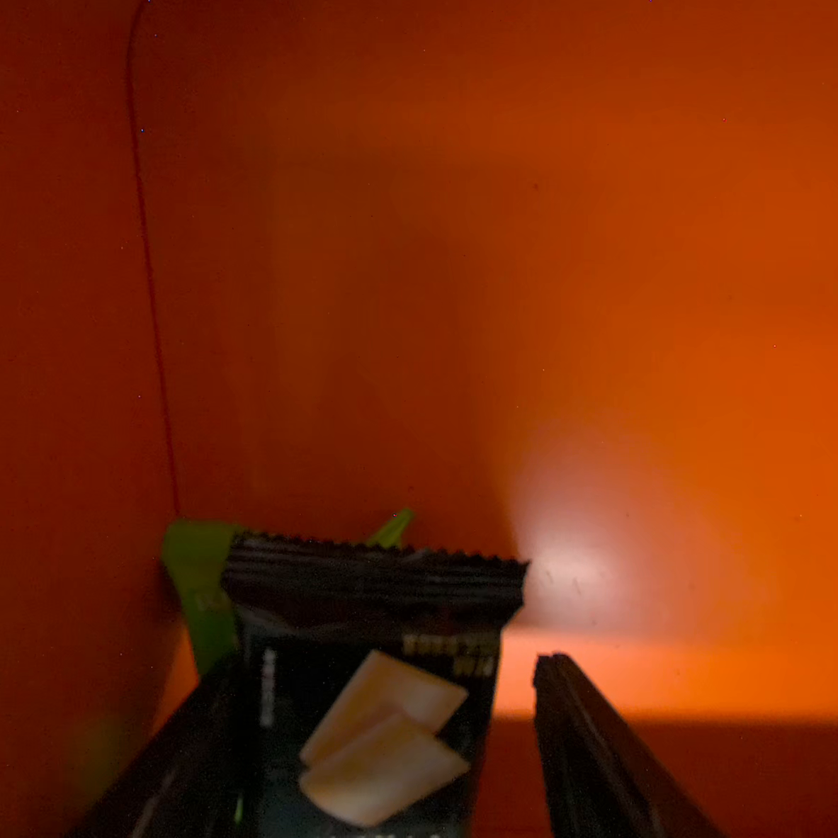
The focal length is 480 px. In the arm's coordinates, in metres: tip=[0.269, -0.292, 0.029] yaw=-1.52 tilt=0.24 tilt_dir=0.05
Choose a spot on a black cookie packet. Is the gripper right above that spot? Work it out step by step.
Black cookie packet: at (369, 649)
Going straight down, the gripper lands at: (395, 674)
Offset right in the image ≈ -0.004 m
Offset up in the image ≈ 0.020 m
Image right, in the arm's axes = (cos(yaw), sin(yaw)) = (cos(-1.52), sin(-1.52)) = (0.051, -0.999)
Image up, in the arm's axes = (-sin(yaw), cos(yaw)) = (0.999, 0.051)
Move = offset right × image right + offset up × image up = -0.004 × (0.051, -0.999) + 0.020 × (0.999, 0.051) = (0.020, 0.005) m
Target = tip + move = (0.269, -0.292) + (0.020, 0.005) = (0.289, -0.287) m
Distance to move = √(0.020² + 0.005²) = 0.021 m
Lined up (within 0.02 m)? 0.021 ≥ 0.02, so no
